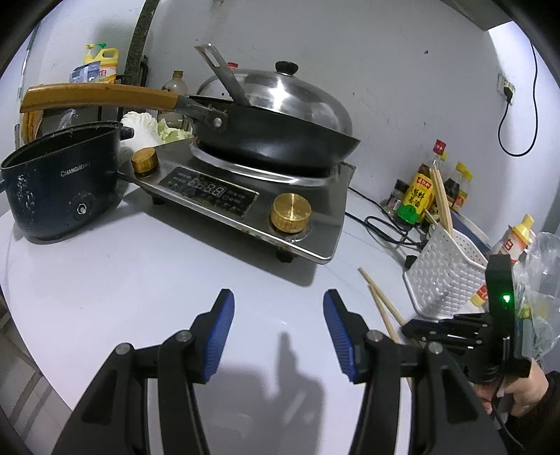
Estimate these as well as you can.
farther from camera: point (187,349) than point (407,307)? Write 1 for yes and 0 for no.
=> 0
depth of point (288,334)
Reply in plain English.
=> Roughly 198 mm from the viewpoint.
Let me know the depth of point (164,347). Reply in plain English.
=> About 66 mm from the camera.
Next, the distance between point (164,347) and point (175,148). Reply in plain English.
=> Around 350 mm.
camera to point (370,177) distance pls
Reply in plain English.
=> Estimated at 595 mm.
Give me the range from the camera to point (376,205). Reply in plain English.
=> Approximately 594 mm.
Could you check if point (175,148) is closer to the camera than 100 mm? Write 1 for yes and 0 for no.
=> 0
